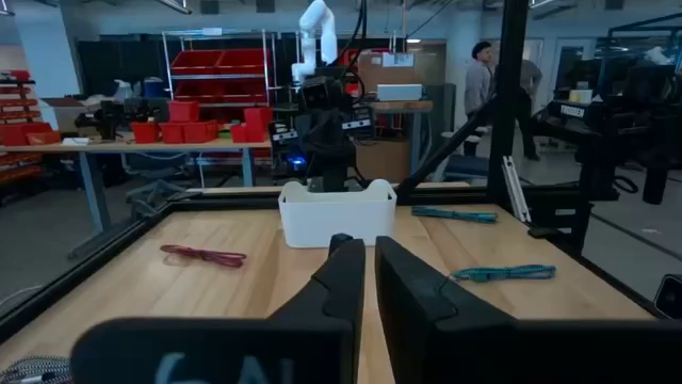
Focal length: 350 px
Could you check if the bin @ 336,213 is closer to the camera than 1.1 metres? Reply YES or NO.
YES
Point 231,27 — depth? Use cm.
Estimated at 449.9 centimetres.
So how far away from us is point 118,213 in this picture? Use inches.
Maybe 118.7 inches.
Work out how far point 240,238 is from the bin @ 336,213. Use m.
roughly 0.191 metres
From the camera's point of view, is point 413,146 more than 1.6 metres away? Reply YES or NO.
YES
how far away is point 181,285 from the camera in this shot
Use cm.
47.2 centimetres from the camera.
